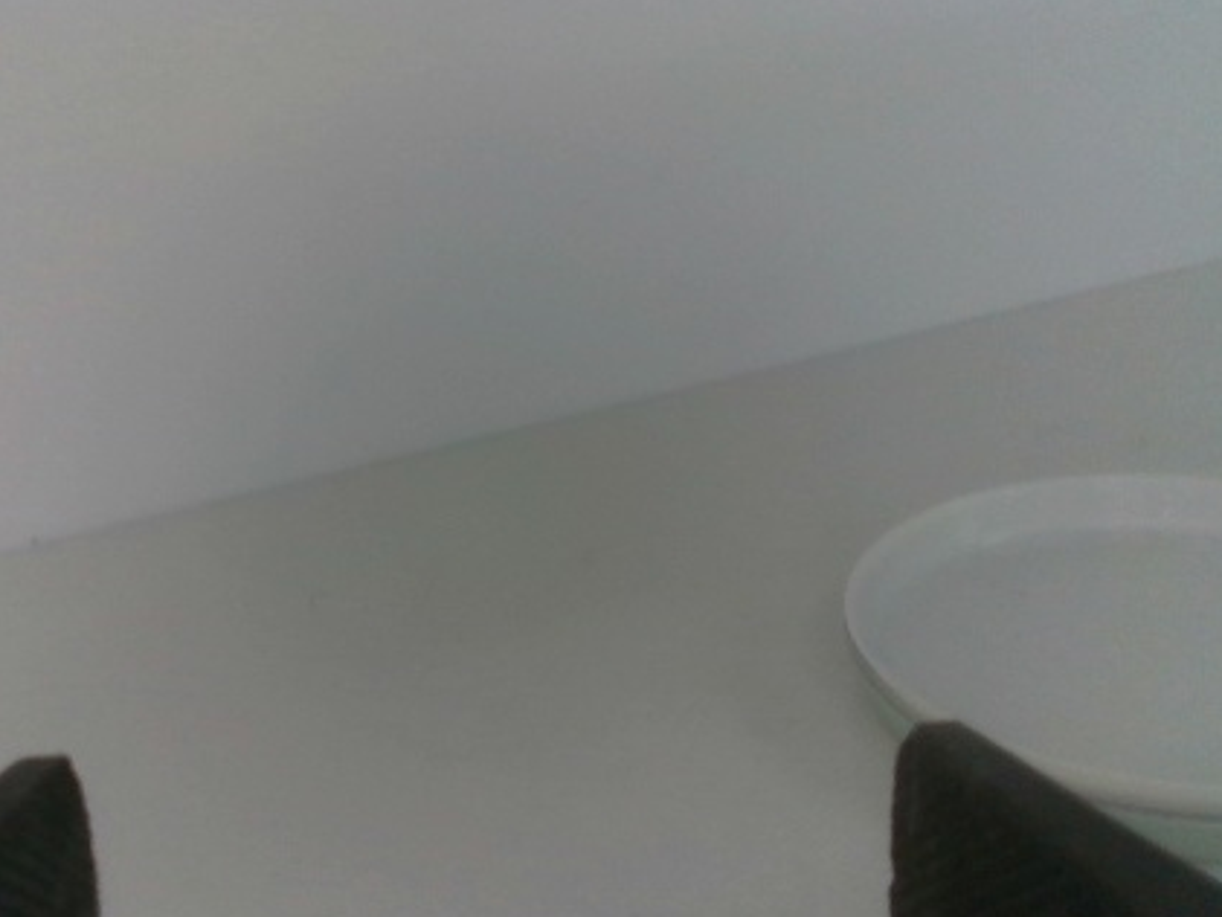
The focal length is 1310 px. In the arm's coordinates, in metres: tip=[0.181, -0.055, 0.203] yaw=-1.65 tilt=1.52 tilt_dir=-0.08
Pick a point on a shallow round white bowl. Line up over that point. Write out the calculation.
Shallow round white bowl: pixel (1136, 619)
Spot straight below the gripper: below the picture
Gap right in the picture ≈ 0.225 m
Gap up in the picture ≈ 0.319 m
Picture right, in the arm's axes = (cos(yaw), sin(yaw)) = (cos(-1.65), sin(-1.65)) = (-0.079, -0.997)
Picture up, in the arm's axes = (-sin(yaw), cos(yaw)) = (0.997, -0.079)
Move = gap right × picture right + gap up × picture up = 0.225 × (-0.079, -0.997) + 0.319 × (0.997, -0.079) = (0.300, -0.250) m
New position = tip + move = (0.181, -0.055) + (0.300, -0.250) = (0.481, -0.305) m
Length of the move = √(0.300² + (-0.250)²) = 0.391 m
Lined up before moving (within 0.02 m)? 0.391 ≥ 0.02, so no
